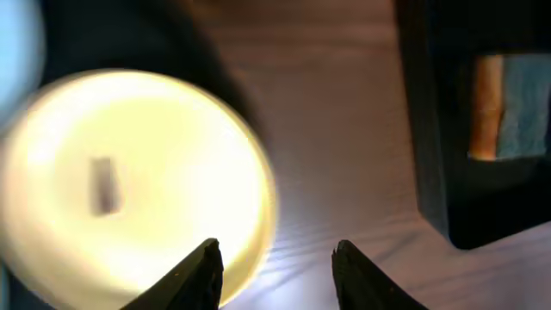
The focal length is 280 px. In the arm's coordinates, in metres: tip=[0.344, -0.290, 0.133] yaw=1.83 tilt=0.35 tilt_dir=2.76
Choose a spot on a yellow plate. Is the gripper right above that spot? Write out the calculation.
Yellow plate: at (130, 189)
Spot straight below the gripper: (243, 174)
Offset right in the picture ≈ -0.083 m
Offset up in the picture ≈ -0.012 m
Picture right, in the arm's axes = (cos(yaw), sin(yaw)) = (cos(1.83), sin(1.83)) = (-0.256, 0.967)
Picture up, in the arm's axes = (-sin(yaw), cos(yaw)) = (-0.967, -0.256)
Move = offset right × picture right + offset up × picture up = -0.083 × (-0.256, 0.967) + (-0.012) × (-0.967, -0.256) = (0.033, -0.077) m
Target = tip + move = (0.344, -0.290) + (0.033, -0.077) = (0.377, -0.367) m
Distance to move = √(0.033² + (-0.077)²) = 0.084 m
Lined up (within 0.02 m)? 0.084 ≥ 0.02, so no
